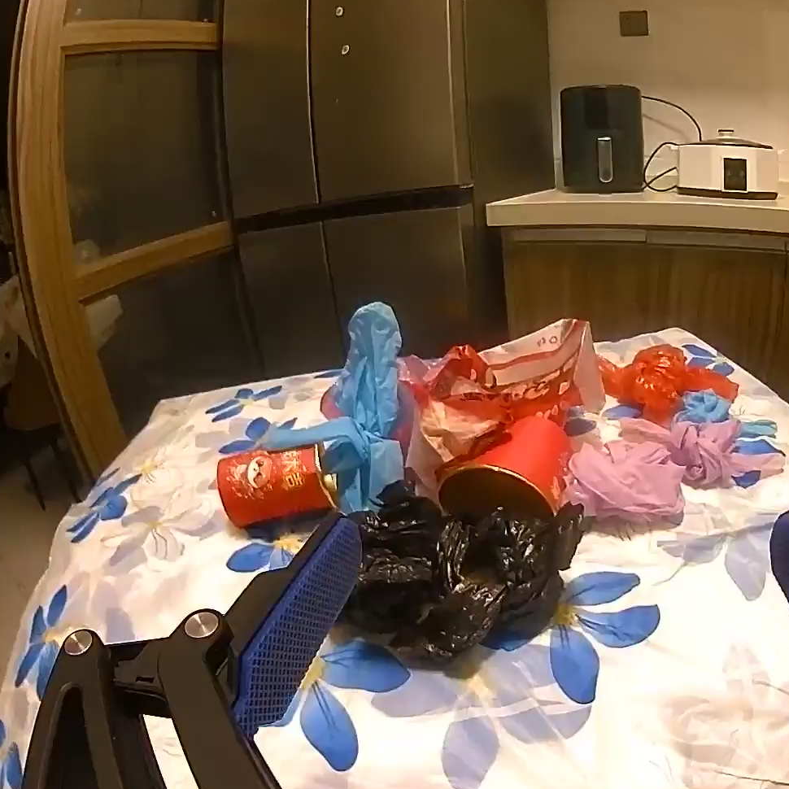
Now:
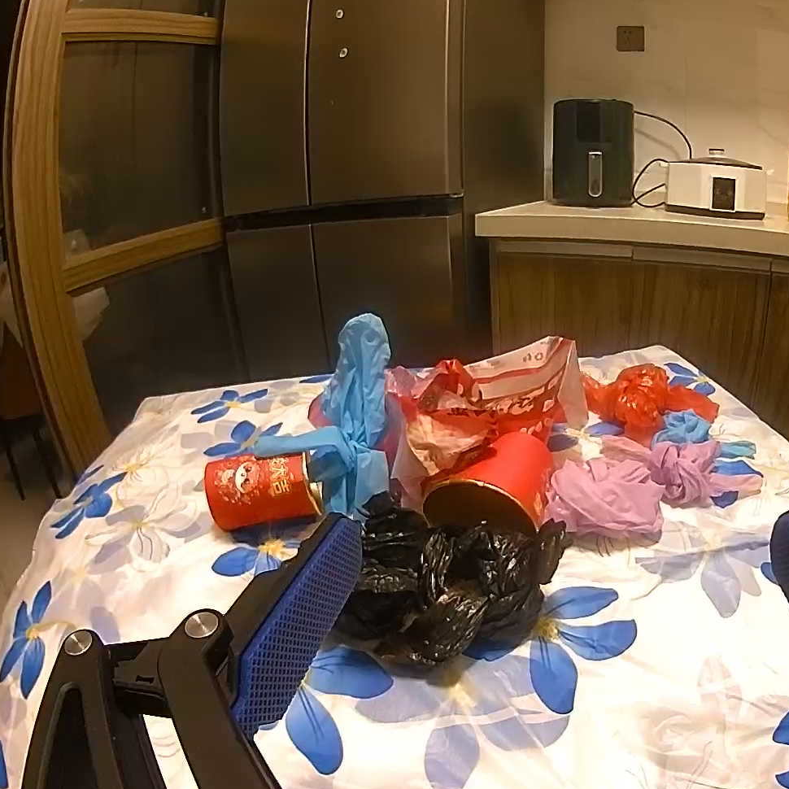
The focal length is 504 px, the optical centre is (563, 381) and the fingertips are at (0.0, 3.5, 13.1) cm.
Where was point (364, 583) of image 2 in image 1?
[377, 573]
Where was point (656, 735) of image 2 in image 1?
[681, 724]
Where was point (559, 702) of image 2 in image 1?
[581, 692]
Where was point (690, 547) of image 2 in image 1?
[712, 528]
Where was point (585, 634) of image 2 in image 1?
[606, 620]
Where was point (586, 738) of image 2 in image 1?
[608, 729]
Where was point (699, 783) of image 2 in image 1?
[725, 773]
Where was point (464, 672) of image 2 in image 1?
[482, 663]
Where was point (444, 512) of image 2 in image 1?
[459, 500]
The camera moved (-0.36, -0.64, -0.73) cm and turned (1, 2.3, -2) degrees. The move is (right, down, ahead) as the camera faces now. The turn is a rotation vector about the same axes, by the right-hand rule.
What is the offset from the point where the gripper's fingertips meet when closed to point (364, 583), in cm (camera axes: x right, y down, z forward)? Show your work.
Match in image 1: (377, 573)
Lens distortion: too large to triangulate
Estimated depth: about 22.1 cm
Right of the camera: about -9.8 cm
Down from the camera: about 10.0 cm
Offset = (right, down, depth) - fingertips = (-9.8, 10.0, 22.1) - (0.0, 3.5, 13.1) = (-9.8, 6.5, 9.0) cm
Between the fingers? no
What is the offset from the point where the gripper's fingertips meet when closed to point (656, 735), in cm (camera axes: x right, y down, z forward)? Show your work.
Match in image 1: (681, 724)
Lens distortion: too large to triangulate
Estimated depth: about 20.8 cm
Right of the camera: about 4.8 cm
Down from the camera: about 18.2 cm
Offset = (right, down, depth) - fingertips = (4.8, 18.2, 20.8) - (0.0, 3.5, 13.1) = (4.8, 14.7, 7.7) cm
Between the fingers? no
